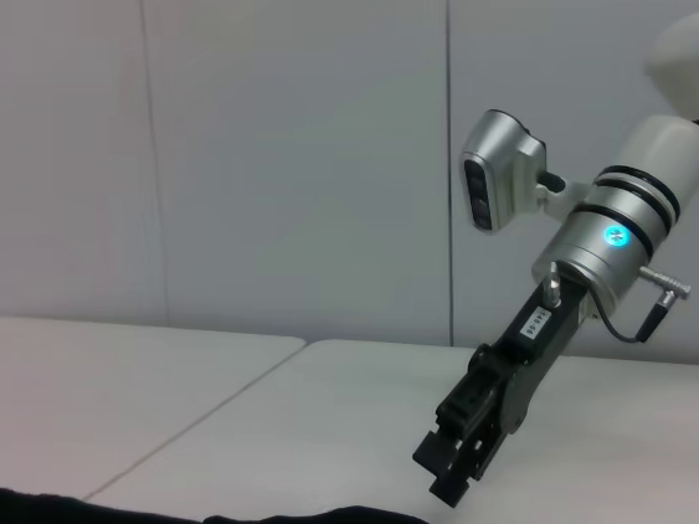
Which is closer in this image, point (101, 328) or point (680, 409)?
point (680, 409)

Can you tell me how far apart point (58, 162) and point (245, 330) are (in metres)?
0.342

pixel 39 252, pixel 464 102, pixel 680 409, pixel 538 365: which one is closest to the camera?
pixel 538 365

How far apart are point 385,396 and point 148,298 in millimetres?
432

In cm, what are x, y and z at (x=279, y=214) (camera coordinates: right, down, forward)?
(-8.6, -6.0, 93.6)

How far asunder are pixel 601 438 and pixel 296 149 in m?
0.487

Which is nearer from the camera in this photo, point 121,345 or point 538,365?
point 538,365

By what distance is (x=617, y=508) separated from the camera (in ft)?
1.656

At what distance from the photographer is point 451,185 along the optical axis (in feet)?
2.846

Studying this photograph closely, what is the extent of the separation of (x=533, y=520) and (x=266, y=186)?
0.559 meters

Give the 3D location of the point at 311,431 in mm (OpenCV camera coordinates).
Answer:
(-33, 144, 641)

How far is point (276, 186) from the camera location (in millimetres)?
931

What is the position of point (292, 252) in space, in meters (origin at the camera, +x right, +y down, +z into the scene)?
(-0.071, -0.012, 0.941)

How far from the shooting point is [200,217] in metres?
0.969

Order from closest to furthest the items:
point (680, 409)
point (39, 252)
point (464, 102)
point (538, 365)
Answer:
1. point (538, 365)
2. point (680, 409)
3. point (464, 102)
4. point (39, 252)

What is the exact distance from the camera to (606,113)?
80.5 cm

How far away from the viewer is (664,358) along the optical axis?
812 millimetres

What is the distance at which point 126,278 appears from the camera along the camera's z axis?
1017 millimetres

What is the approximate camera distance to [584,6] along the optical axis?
0.792 m

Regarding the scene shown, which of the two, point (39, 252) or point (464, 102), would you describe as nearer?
point (464, 102)

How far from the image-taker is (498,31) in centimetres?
82.2

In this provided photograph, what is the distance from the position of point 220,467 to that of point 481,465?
211mm

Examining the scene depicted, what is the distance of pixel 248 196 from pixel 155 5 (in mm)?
261
